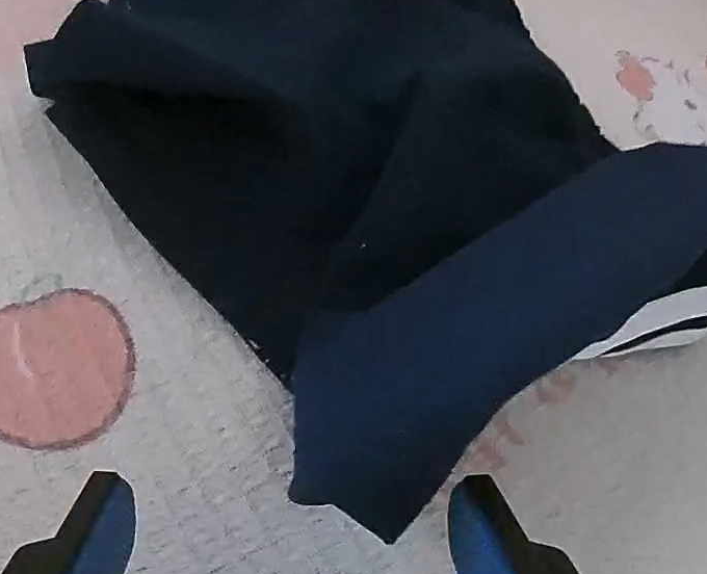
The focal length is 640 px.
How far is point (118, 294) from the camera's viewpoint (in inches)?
9.04

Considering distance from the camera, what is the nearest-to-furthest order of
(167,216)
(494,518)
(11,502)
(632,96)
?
(494,518) < (11,502) < (167,216) < (632,96)

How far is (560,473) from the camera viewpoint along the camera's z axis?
0.249m

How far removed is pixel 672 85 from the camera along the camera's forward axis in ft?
1.482

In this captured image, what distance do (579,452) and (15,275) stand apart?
0.243 metres

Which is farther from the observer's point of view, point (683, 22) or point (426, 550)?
point (683, 22)

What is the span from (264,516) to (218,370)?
56 millimetres

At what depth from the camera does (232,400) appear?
0.731ft

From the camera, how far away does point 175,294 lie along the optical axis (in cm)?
23.8

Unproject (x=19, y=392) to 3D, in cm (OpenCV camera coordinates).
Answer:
(-11.6, 3.7, 19.8)

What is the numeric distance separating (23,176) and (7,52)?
87 millimetres

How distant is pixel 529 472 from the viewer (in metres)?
0.245

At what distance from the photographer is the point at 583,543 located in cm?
23.5

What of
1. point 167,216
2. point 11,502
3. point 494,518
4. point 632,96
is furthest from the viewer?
point 632,96

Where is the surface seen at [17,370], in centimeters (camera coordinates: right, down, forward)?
(-11.8, 3.0, 20.2)

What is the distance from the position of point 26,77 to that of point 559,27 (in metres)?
0.377

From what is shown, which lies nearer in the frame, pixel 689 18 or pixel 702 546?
pixel 702 546

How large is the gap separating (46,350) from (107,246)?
0.052 meters

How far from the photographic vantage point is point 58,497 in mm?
185

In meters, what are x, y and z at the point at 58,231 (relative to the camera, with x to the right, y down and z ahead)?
(-0.118, -0.023, 0.236)

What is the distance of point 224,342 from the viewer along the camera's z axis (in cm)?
23.4

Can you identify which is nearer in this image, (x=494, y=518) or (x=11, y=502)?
(x=494, y=518)

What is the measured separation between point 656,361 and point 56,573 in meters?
0.296
